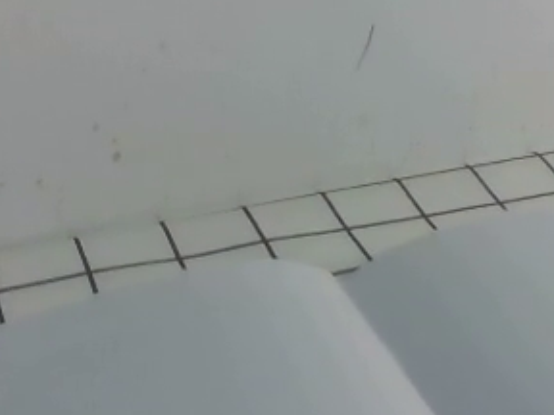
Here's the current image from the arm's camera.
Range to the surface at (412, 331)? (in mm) Around 557 mm.
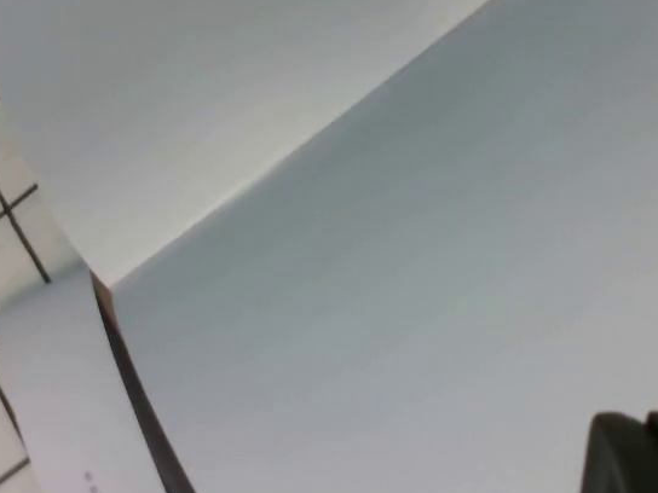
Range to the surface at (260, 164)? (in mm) Around 267 mm.
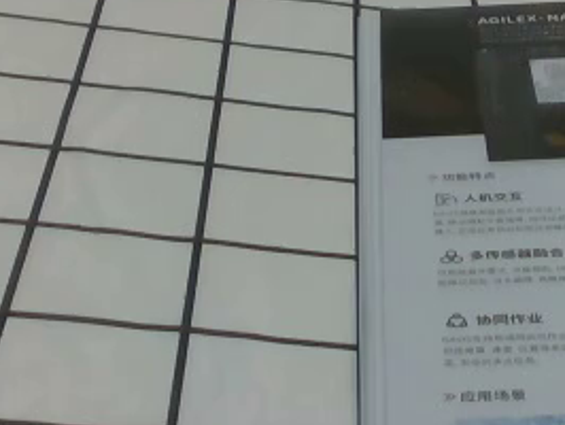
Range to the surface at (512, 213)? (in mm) Around 399 mm.
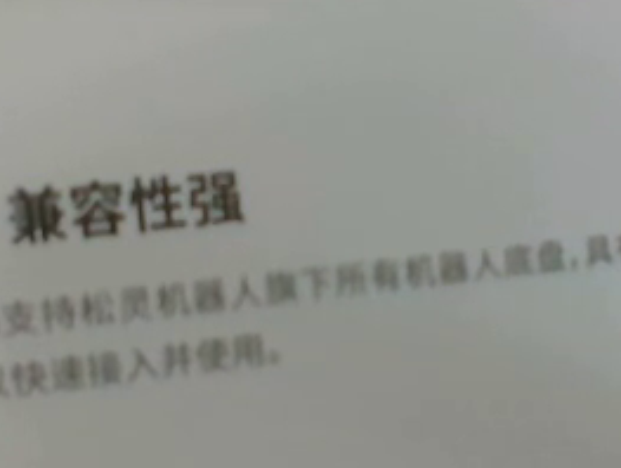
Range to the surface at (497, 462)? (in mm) Around 112 mm.
